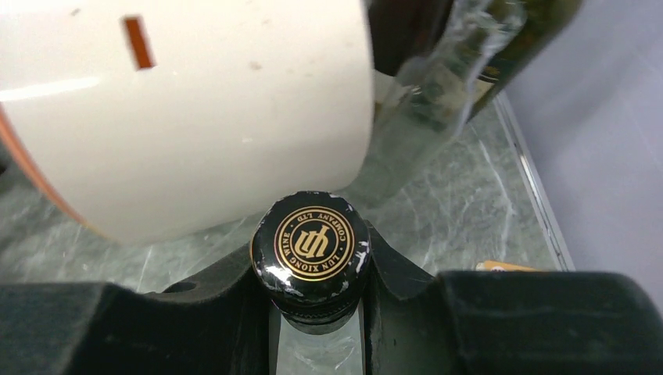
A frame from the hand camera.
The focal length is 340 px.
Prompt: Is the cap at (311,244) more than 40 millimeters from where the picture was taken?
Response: yes

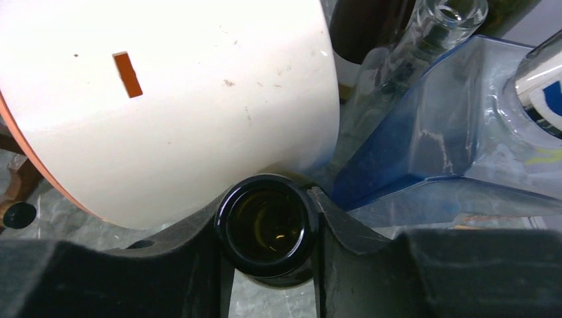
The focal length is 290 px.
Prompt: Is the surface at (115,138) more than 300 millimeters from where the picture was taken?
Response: no

